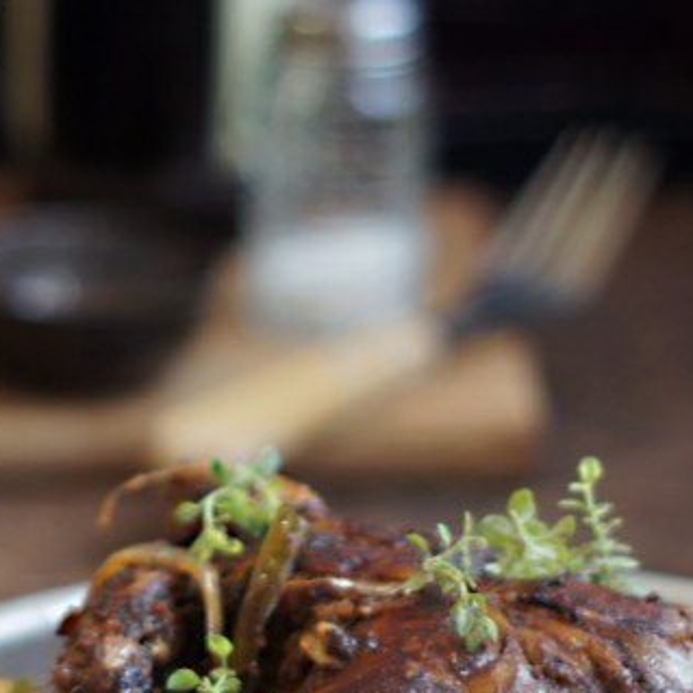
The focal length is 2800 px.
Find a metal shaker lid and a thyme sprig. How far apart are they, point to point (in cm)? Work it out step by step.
Metal shaker lid: at (357, 24), depth ≈ 76.3 cm
Thyme sprig: at (524, 552), depth ≈ 49.8 cm
Offset in the image plane ≈ 12.4 cm
Depth offset = 76.3 − 49.8 = 26.5 cm
Distance = √(offset in the image plane² + depth offset²) = √(12.4² + 26.5²) = 29.3 cm
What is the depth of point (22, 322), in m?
0.730
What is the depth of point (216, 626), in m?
0.490
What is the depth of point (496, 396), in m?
0.733
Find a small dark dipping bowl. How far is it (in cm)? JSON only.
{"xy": [83, 296], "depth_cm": 77.5}
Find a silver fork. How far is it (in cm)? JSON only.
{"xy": [389, 355], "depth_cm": 73.6}
